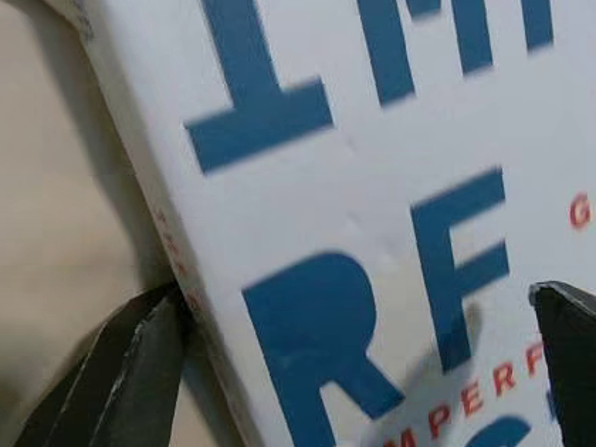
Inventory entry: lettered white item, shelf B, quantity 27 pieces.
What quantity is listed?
27 pieces
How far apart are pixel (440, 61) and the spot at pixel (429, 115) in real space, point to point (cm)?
0.9 centimeters
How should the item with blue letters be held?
Gently, by its sides
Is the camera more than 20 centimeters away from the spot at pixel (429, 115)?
No
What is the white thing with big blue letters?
A book or printed box
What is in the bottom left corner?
It is a black gripper finger.
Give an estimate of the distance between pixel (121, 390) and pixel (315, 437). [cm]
4.2 centimeters
